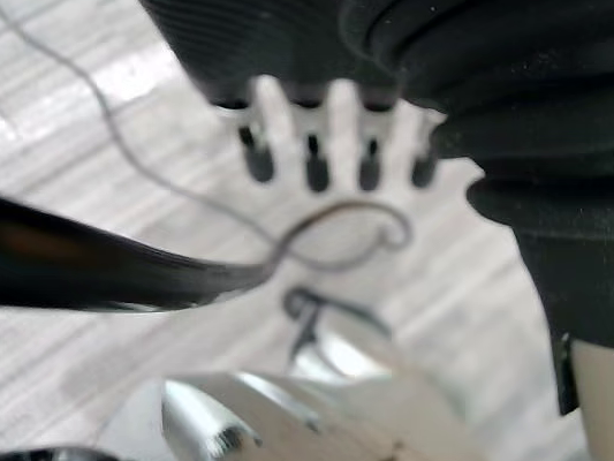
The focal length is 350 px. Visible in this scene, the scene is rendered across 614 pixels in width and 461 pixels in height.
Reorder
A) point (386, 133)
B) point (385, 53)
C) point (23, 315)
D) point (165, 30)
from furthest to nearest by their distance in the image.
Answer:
point (23, 315), point (386, 133), point (165, 30), point (385, 53)

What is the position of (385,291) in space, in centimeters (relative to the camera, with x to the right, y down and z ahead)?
(12.4, 9.5, 53.4)

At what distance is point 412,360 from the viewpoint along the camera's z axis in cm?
52.9

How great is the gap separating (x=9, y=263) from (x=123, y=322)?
19.19 inches

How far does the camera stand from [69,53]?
542mm

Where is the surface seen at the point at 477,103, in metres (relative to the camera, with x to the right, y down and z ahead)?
(0.029, -0.022, 0.060)

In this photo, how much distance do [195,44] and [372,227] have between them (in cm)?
47.1

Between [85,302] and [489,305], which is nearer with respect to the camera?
[85,302]

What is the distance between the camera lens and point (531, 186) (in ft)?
0.20

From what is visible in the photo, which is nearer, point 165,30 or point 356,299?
point 165,30

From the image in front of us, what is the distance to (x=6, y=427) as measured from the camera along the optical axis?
485 millimetres

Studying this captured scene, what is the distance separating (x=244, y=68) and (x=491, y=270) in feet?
1.83

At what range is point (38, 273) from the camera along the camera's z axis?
83 millimetres

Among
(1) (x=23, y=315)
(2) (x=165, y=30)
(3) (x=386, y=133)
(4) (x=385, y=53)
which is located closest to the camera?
(4) (x=385, y=53)

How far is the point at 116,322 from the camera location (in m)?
0.51

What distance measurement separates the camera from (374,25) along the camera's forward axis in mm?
62

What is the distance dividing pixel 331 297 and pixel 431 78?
0.48 m

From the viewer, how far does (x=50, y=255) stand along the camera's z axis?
0.08 meters

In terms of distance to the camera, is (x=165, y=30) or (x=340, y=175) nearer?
(x=165, y=30)

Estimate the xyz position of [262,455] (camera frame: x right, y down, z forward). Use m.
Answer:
(-0.019, 0.095, 0.142)

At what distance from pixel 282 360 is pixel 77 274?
0.47 metres

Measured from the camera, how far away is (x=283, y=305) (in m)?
0.52

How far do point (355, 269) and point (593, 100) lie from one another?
0.49 m
